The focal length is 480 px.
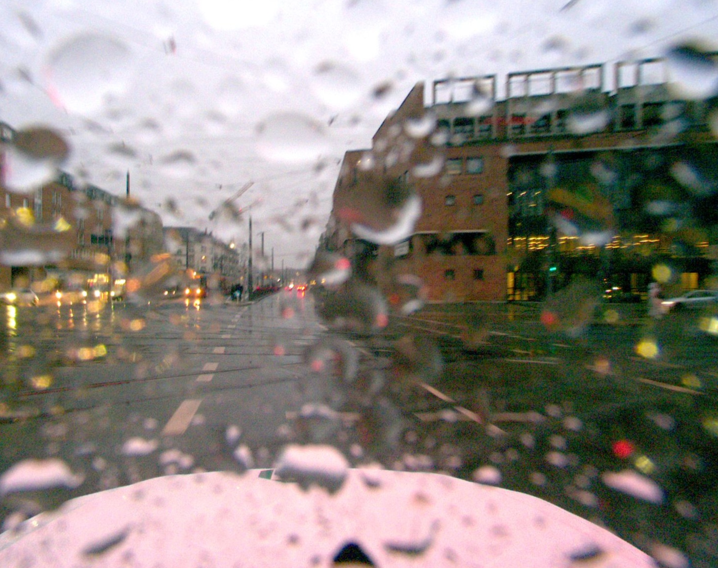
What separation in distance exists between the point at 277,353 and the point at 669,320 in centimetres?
1635

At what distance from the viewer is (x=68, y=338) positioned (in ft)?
117

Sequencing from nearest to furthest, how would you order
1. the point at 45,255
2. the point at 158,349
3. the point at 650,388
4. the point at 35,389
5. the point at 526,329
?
1. the point at 35,389
2. the point at 650,388
3. the point at 158,349
4. the point at 526,329
5. the point at 45,255

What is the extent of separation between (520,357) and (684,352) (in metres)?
4.01

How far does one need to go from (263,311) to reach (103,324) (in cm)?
1377

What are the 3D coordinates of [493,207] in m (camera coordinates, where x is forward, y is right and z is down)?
(44.23, 11.41, -6.64)

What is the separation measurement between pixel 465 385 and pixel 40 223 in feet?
244

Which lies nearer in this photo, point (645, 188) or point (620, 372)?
point (620, 372)

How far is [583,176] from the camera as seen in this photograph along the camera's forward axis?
4169 cm

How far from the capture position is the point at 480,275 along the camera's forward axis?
4560 centimetres

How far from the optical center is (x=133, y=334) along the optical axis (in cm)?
1478

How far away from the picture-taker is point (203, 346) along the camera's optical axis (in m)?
12.3

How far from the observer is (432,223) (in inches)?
1765

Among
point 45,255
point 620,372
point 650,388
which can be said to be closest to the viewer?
point 650,388

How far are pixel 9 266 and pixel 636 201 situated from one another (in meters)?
68.2

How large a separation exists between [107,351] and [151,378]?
398cm

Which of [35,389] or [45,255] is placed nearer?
[35,389]

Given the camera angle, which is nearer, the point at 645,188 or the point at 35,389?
the point at 35,389

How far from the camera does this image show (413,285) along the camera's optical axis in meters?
46.2

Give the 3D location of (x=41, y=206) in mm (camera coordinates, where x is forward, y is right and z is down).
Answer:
(63653, -46150, -11096)

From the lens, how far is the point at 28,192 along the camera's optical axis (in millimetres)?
60576

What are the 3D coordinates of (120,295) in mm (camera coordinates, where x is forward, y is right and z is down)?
(49647, -26352, 1219)

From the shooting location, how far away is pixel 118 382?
7538 mm
